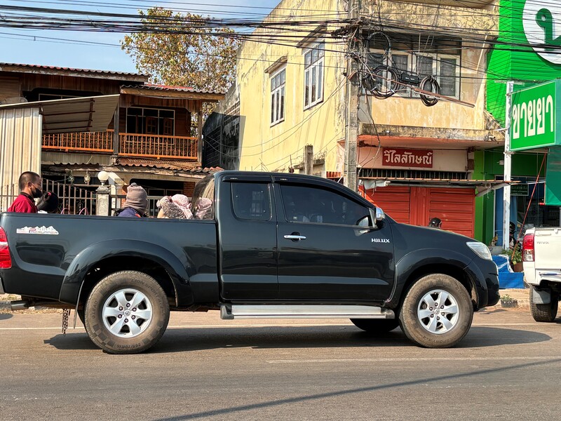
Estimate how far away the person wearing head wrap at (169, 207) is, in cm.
785.5
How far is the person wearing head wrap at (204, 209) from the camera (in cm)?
768.8
